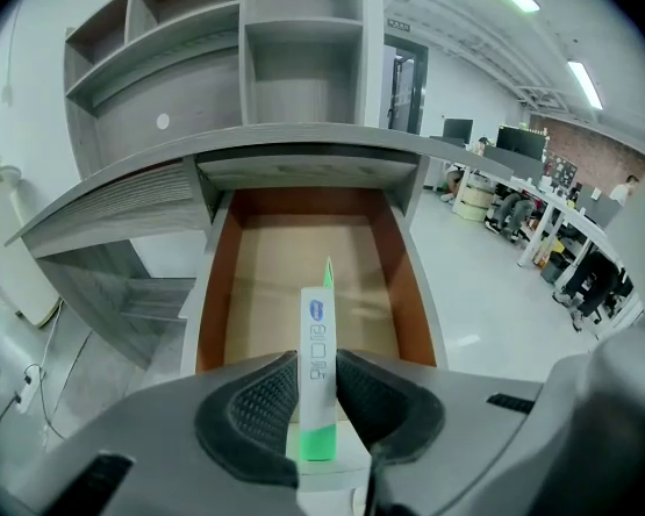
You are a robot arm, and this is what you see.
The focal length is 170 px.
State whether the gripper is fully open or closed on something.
closed on something
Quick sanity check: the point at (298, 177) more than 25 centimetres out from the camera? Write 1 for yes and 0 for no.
0
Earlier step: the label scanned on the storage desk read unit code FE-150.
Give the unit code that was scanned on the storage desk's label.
FE-150
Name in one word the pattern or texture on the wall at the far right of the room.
brick
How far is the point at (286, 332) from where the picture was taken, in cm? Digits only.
16.7
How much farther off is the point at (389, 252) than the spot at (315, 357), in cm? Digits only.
9.0
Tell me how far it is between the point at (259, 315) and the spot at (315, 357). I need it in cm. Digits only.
9.6
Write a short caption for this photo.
Gripper holding a slim box over an open drawer
